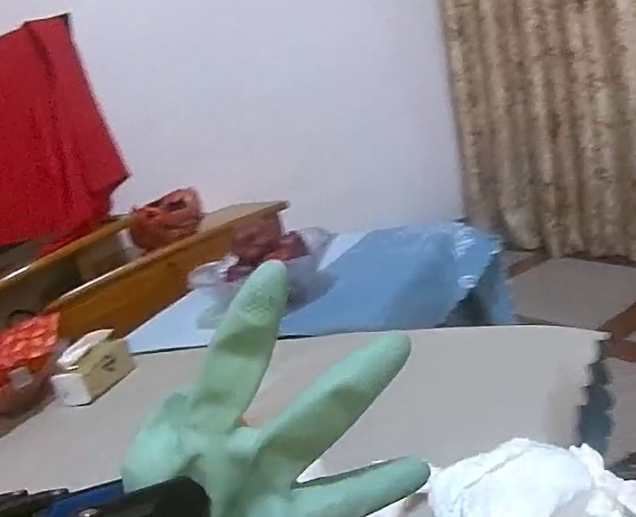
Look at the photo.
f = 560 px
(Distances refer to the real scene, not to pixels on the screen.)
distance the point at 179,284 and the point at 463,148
It's about 1.69 metres.
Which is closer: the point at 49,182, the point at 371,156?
Going with the point at 49,182.
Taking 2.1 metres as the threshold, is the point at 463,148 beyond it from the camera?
yep
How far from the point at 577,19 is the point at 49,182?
approx 2.02 metres
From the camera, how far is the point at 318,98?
2.29 metres from the camera.
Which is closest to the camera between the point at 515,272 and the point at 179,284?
The point at 179,284 sits closer.
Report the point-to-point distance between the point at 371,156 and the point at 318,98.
Around 0.37 metres.
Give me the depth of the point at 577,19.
Its depth is about 2.00 metres.
